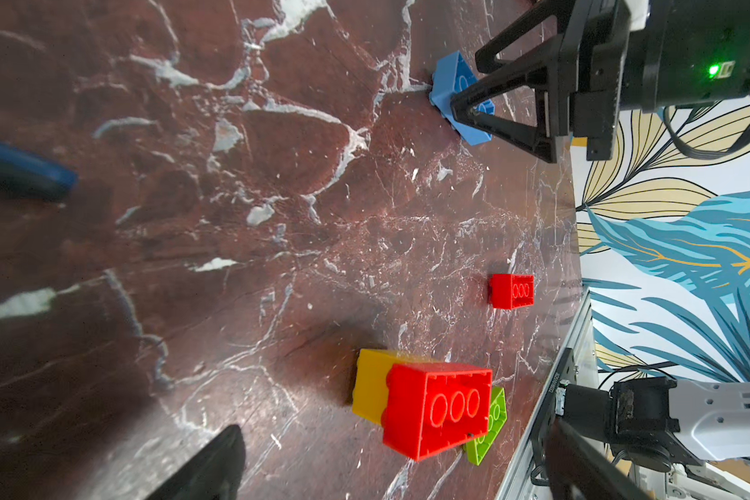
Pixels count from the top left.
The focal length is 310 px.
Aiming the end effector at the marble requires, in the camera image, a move up.
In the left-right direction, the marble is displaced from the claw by 53 millimeters left.
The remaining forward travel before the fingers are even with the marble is 76 millimeters.
